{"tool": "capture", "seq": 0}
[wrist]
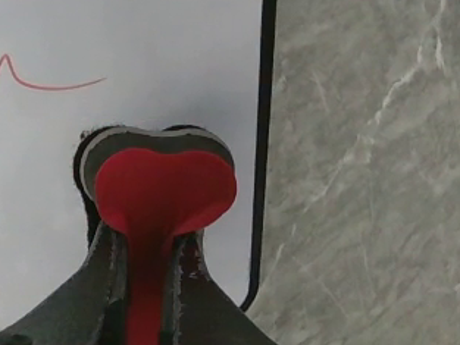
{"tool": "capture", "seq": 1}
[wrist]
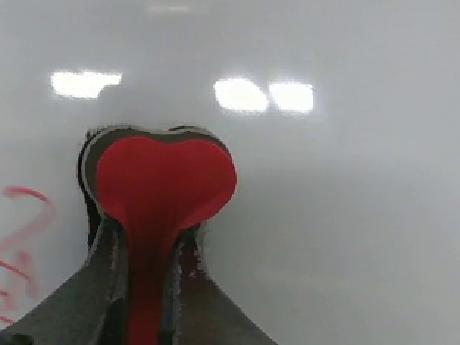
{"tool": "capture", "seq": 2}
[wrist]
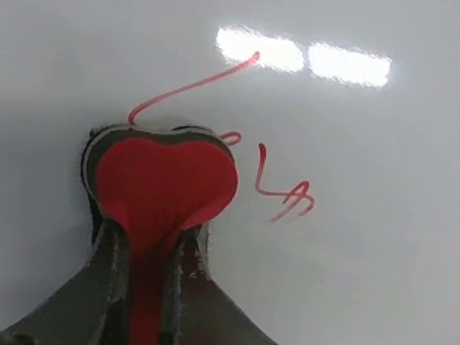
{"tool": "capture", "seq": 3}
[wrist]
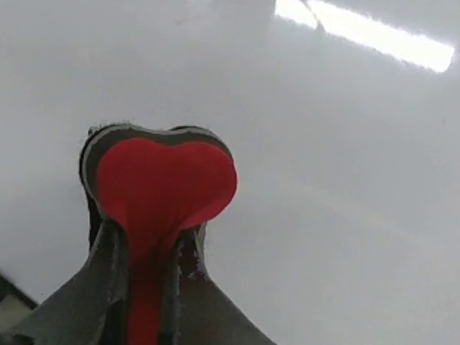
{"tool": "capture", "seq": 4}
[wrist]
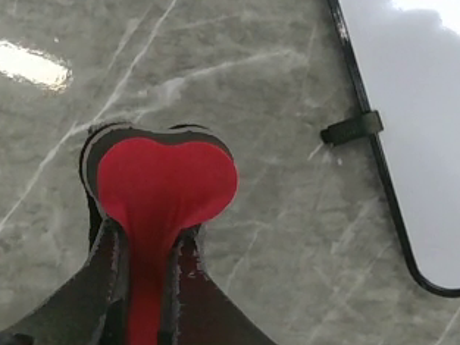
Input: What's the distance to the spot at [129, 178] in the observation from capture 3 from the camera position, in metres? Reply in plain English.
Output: Seen from the camera, the spot at [129, 178] in the observation from capture 3 lies at a depth of 0.13 meters.
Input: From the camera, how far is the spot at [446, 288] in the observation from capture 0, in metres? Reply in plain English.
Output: The spot at [446, 288] in the observation from capture 0 sits 0.41 meters from the camera.
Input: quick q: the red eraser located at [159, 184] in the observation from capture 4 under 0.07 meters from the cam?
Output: No
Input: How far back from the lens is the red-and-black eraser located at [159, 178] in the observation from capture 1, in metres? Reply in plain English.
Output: The camera depth at the red-and-black eraser located at [159, 178] in the observation from capture 1 is 0.13 meters.
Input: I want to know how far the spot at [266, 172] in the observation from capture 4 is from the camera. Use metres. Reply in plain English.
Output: The camera's distance to the spot at [266, 172] in the observation from capture 4 comes out to 0.37 meters.
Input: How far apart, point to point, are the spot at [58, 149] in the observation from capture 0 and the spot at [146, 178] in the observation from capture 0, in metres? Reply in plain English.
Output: The vector from the spot at [58, 149] in the observation from capture 0 to the spot at [146, 178] in the observation from capture 0 has a length of 0.10 meters.
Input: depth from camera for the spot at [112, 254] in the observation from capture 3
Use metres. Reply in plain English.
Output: The z-distance from the camera to the spot at [112, 254] in the observation from capture 3 is 0.12 meters.
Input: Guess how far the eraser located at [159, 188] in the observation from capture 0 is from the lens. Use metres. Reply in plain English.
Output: The eraser located at [159, 188] in the observation from capture 0 is at a depth of 0.13 meters.
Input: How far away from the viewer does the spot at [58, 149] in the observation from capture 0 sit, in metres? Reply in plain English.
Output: In camera coordinates, the spot at [58, 149] in the observation from capture 0 has a depth of 0.21 meters.
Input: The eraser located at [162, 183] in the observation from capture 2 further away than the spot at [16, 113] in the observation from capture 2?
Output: No
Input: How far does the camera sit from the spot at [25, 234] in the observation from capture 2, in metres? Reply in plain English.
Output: Seen from the camera, the spot at [25, 234] in the observation from capture 2 lies at a depth of 0.18 meters.
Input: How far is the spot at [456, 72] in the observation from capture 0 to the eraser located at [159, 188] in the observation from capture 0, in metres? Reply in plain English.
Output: A straight line from the spot at [456, 72] in the observation from capture 0 to the eraser located at [159, 188] in the observation from capture 0 would be 0.34 meters long.
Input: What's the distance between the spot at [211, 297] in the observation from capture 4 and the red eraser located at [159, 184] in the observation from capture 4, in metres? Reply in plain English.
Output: The distance of the spot at [211, 297] in the observation from capture 4 from the red eraser located at [159, 184] in the observation from capture 4 is about 0.04 meters.
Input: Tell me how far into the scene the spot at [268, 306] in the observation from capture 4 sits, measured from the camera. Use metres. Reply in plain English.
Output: The z-distance from the camera to the spot at [268, 306] in the observation from capture 4 is 0.37 meters.
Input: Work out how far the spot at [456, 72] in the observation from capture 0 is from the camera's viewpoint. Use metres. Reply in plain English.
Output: Along the camera's viewing axis, the spot at [456, 72] in the observation from capture 0 is 0.41 meters out.
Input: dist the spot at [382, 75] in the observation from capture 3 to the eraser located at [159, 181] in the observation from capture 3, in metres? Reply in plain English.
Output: The straight-line distance between the spot at [382, 75] in the observation from capture 3 and the eraser located at [159, 181] in the observation from capture 3 is 0.19 meters.
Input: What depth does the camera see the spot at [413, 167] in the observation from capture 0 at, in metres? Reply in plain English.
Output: The range from the camera to the spot at [413, 167] in the observation from capture 0 is 0.40 meters.
